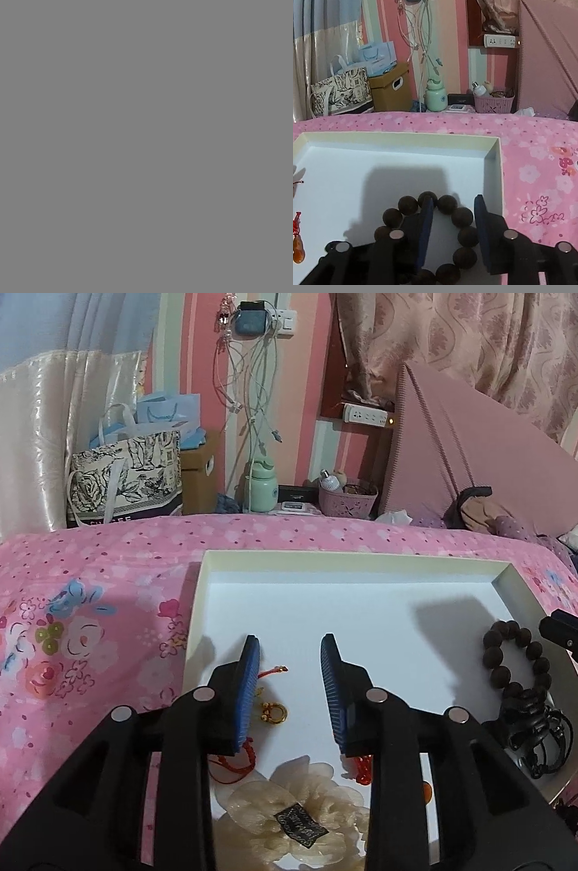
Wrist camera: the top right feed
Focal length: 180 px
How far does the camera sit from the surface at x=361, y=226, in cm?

16.7

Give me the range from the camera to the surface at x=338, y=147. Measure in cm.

27.0

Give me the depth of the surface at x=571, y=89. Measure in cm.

63.5

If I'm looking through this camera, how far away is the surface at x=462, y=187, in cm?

19.2

